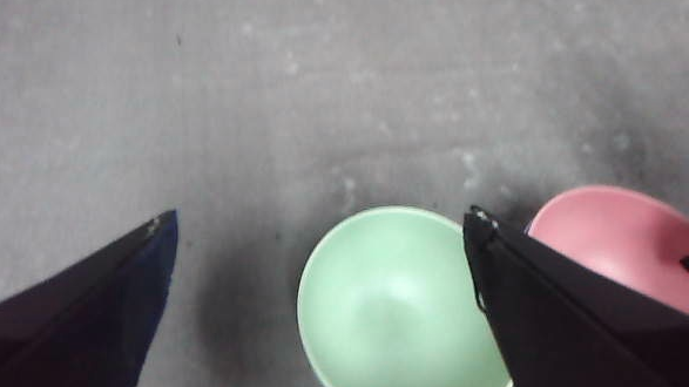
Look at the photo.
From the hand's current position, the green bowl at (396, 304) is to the right.
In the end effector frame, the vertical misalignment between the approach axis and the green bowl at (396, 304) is 21.3 cm down.
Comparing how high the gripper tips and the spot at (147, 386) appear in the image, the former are higher.
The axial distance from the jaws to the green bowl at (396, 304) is 22.8 cm.
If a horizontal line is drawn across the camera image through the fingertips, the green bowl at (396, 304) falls below it.
